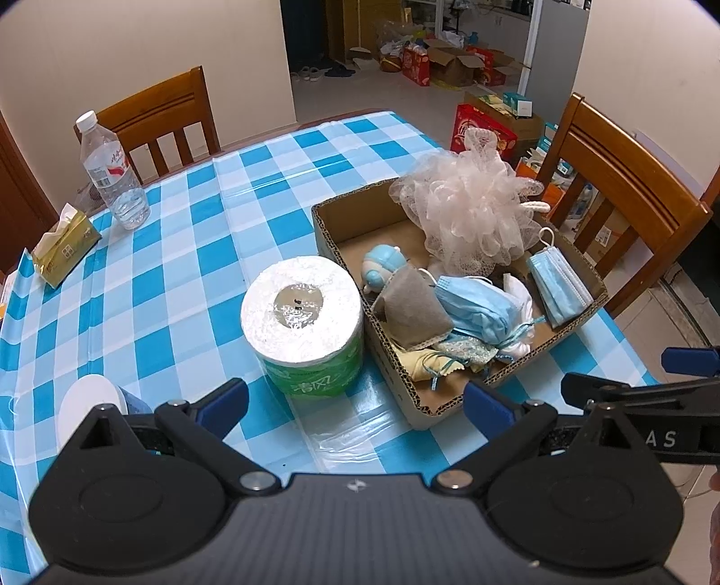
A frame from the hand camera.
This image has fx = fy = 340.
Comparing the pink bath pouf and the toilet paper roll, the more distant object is the pink bath pouf.
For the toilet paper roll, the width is 93 millimeters.
